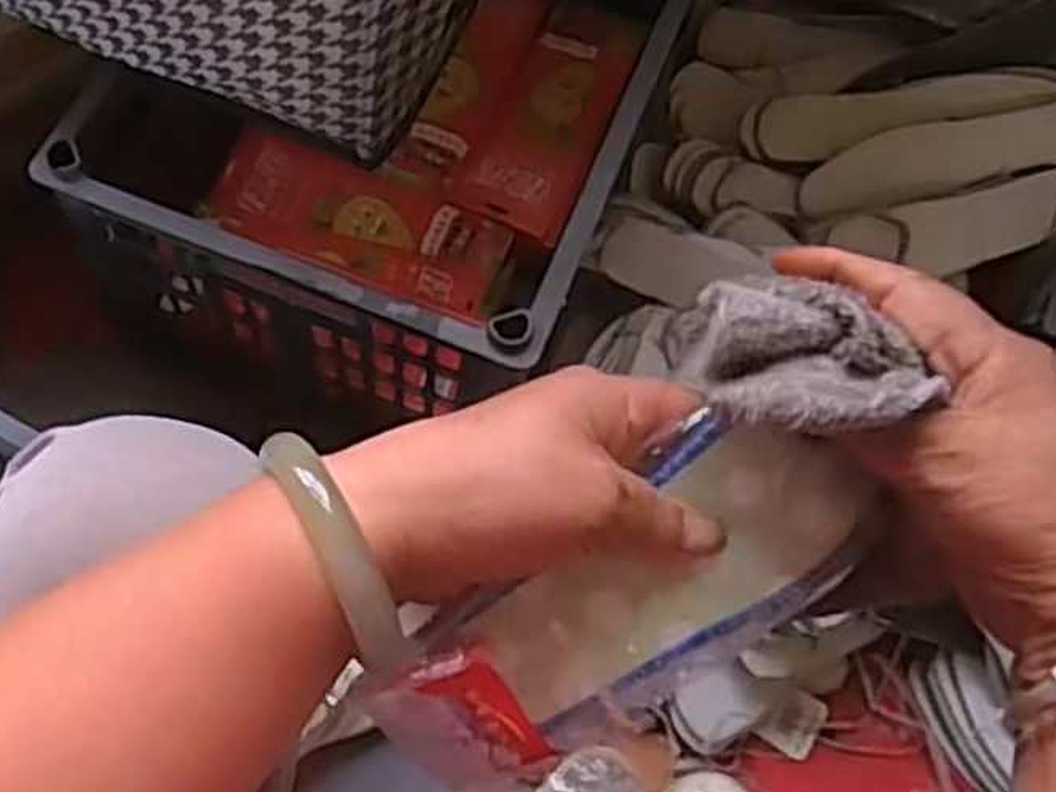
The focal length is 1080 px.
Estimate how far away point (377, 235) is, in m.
0.869
